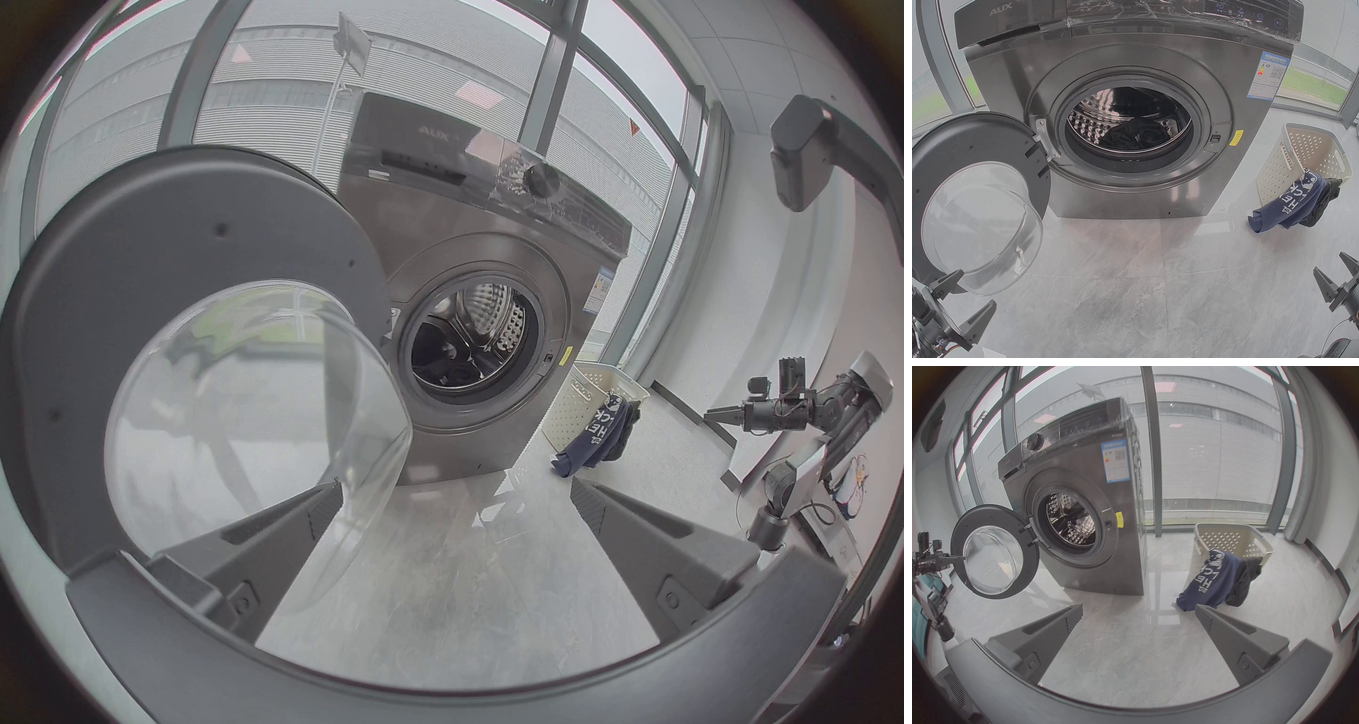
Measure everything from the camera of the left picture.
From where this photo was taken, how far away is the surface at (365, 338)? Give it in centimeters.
The surface at (365, 338) sits about 21.9 centimeters away.

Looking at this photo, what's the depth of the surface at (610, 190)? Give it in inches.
About 46.1 inches.

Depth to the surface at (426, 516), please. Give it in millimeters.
Around 606 millimeters.

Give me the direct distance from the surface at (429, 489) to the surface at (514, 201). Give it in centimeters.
About 74.5 centimeters apart.

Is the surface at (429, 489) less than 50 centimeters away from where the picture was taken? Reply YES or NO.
NO.

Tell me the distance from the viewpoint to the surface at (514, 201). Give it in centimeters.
Somewhere near 33.5 centimeters.

